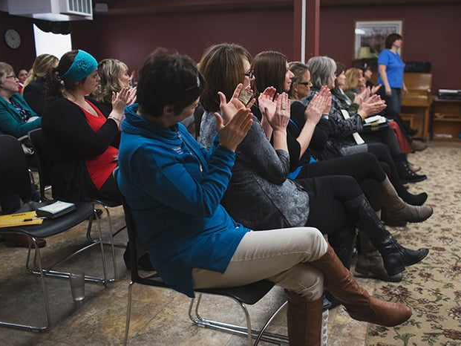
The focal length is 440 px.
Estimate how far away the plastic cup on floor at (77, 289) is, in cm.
221.7
